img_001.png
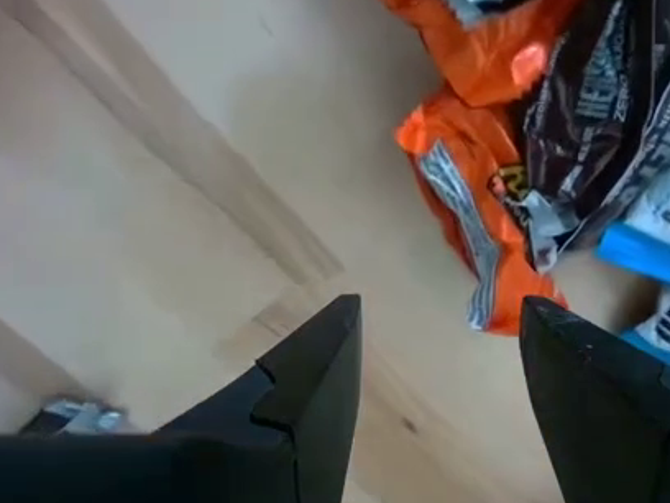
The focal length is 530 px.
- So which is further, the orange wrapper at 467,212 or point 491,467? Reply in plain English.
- My answer is point 491,467.
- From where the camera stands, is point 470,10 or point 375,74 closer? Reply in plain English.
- Point 470,10 is the nearer one.
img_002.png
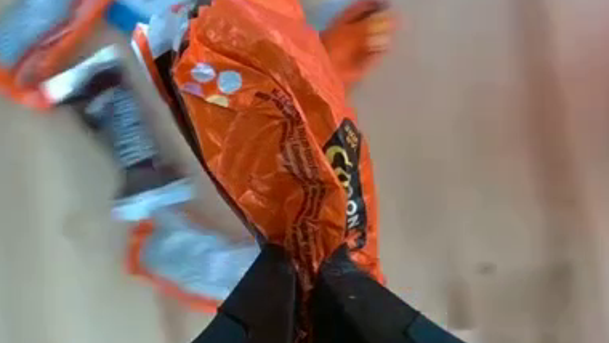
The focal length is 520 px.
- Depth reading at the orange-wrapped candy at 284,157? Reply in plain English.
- About 10.1 cm.
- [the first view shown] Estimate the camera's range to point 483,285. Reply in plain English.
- Point 483,285 sits about 14.6 cm away.
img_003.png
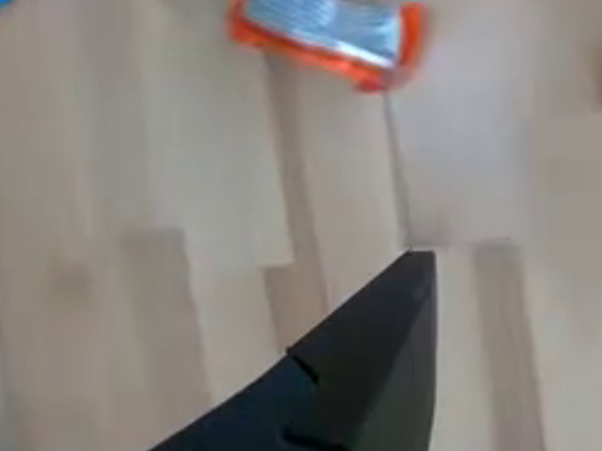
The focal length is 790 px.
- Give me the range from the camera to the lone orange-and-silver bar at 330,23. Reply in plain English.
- Depth: 27.0 cm.
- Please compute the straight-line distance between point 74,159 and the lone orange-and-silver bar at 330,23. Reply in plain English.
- Around 12.7 cm, point to point.
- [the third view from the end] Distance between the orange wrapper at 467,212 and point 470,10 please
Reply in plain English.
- Roughly 5.3 cm in a straight line.
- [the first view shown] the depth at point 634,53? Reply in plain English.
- It's about 11.6 cm away.
